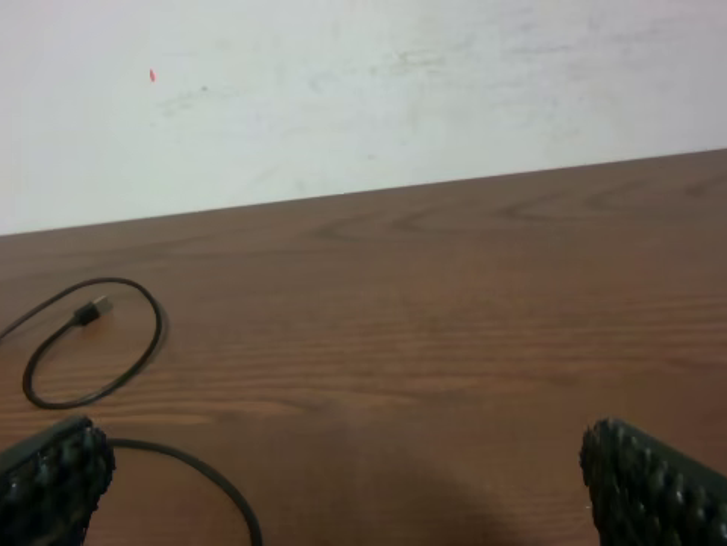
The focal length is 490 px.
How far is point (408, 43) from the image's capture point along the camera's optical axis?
52.6 cm

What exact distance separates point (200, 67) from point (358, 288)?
0.306 m

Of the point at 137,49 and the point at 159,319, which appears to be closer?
the point at 159,319

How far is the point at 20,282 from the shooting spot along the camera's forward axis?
0.507 meters

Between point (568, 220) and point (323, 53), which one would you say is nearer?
point (568, 220)

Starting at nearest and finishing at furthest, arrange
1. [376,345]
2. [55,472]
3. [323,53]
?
[55,472]
[376,345]
[323,53]

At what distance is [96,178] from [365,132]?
0.328 meters

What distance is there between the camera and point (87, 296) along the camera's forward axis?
1.541ft

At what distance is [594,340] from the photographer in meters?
0.348

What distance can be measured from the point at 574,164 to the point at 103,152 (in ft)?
1.854

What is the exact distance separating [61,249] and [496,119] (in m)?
0.531

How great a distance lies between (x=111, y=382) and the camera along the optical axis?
36.3 centimetres

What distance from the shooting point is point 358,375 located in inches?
13.49

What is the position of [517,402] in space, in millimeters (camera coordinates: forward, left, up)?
(308, -95, -80)

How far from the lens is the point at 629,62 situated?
553 mm

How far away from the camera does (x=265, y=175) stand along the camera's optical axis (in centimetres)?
59.2

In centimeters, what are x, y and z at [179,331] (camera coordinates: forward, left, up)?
(40.7, 15.4, -4.9)

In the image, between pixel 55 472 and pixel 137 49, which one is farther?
pixel 137 49

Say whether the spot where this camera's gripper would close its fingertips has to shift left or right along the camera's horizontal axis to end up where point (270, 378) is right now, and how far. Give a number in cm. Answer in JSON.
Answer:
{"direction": "left", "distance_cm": 6.3}

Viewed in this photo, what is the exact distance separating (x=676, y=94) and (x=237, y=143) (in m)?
0.511

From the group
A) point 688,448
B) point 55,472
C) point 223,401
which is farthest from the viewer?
point 223,401

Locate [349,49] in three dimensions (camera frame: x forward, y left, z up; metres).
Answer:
(0.525, 0.016, 0.239)

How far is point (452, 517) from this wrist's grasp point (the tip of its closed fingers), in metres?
0.187

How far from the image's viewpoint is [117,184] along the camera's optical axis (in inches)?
23.07

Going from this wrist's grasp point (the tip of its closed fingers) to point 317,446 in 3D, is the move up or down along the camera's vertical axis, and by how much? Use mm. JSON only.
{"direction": "down", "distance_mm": 71}

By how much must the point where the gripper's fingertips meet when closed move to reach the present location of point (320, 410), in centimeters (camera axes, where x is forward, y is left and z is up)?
(22.4, 2.4, -5.5)

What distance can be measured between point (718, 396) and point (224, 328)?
34.4 cm
